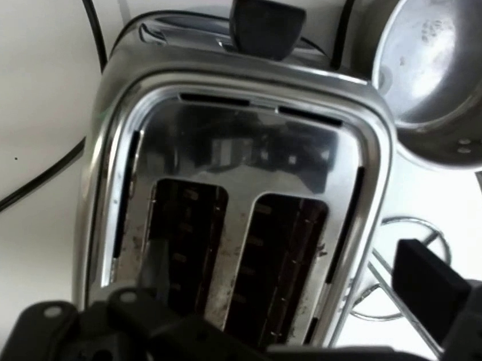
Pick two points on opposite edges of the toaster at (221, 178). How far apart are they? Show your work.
Physical size ≈ 14.1 cm
Opposite edges: (86, 149), (379, 213)
Size in pixels = sqrt((379 - 86)^2 + (213 - 149)^2) = 300 px
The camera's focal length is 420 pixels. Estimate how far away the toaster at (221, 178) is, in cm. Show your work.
Depth = focal length * physical size / size in pixels = 420 * 14.1 / 300 = 19.7 cm
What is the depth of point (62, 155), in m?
0.37
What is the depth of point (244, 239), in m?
0.21
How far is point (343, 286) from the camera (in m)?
0.22
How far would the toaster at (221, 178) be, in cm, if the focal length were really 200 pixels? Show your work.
Depth = focal length * physical size / size in pixels = 200 * 14.1 / 300 = 9.4 cm
